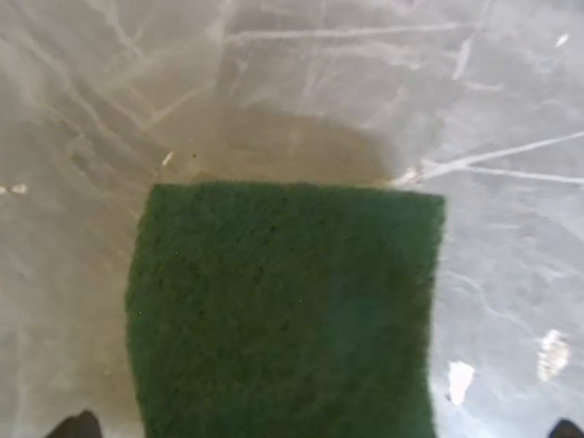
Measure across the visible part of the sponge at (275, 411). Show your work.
Physical size ≈ 6.1 cm
Edge pixels: (142, 418), (429, 403)
Size in the image = √((429 − 142)² + (418 − 403)²) = 287 px
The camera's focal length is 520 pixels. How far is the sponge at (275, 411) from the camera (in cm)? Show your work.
Distance = focal length × physical size / size in the image = 520 × 6.1 / 287 = 11.1 cm
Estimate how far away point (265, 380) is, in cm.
10.5
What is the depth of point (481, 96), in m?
0.147
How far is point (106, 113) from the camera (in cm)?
12.3
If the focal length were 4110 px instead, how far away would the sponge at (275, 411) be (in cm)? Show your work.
Distance = focal length × physical size / size in the image = 4110 × 6.1 / 287 = 87.4 cm
